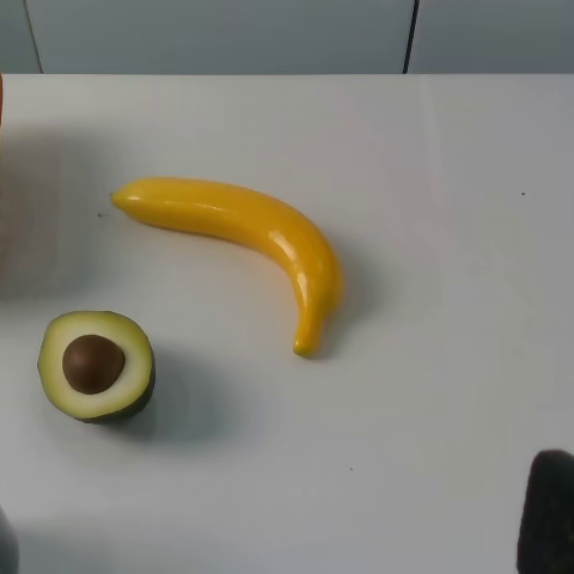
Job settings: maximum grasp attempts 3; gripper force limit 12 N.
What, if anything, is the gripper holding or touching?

The gripper does not appear to be holding or touching anything in view.

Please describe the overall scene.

A yellow banana and a halved avocado with its brown pit showing rest on a plain white surface. A row of pale grey panels runs along the top of the view. Parts of other objects are visible at the edges, including an orange one at the left and a dark one at the lower right.

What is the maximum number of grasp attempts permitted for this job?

The maximum number of grasp attempts permitted is 3.

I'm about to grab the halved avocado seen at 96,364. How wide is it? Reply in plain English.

I'd put it at 65 millimetres.

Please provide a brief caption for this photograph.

Banana and halved avocado on white table

